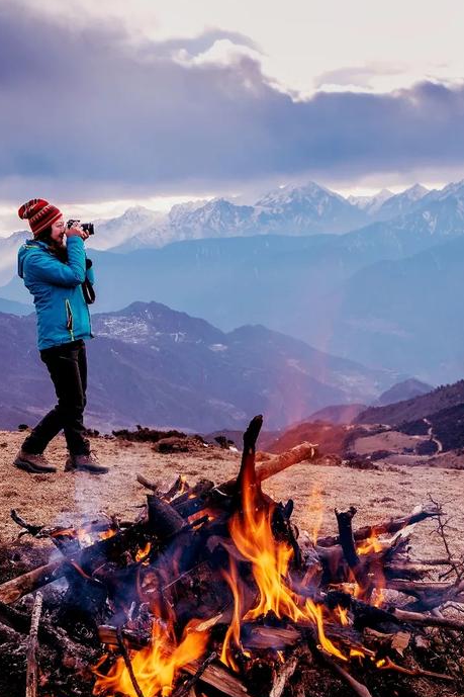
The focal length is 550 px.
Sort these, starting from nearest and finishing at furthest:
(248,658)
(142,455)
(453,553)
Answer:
(248,658) < (453,553) < (142,455)

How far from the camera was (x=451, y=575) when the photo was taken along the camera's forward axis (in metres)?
6.29

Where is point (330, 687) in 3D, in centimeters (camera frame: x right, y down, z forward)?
(74, 257, 437)

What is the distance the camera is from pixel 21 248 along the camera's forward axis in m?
8.52

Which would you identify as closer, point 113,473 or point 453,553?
point 453,553

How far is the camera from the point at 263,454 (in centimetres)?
1340

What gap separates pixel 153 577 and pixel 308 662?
1.31 m

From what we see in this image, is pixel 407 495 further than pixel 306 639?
Yes

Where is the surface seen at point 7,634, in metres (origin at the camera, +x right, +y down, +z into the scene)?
(-1.90, 2.41, 4.66)

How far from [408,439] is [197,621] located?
7532cm

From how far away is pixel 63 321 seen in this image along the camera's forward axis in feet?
29.1

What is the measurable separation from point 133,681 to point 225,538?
1.21 meters

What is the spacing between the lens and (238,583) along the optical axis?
4428 mm

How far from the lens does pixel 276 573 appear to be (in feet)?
15.1

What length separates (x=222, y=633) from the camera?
4258 millimetres

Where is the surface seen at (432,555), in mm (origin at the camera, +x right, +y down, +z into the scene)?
(2571, 2669, 7390)

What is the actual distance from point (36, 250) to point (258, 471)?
565 cm

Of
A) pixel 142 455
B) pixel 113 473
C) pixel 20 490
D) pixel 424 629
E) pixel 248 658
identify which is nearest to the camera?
pixel 248 658

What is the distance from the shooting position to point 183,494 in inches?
208

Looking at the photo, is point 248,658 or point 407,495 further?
point 407,495

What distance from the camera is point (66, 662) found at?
13.2 feet

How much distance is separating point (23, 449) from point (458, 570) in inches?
293

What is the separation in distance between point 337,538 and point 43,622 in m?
3.04
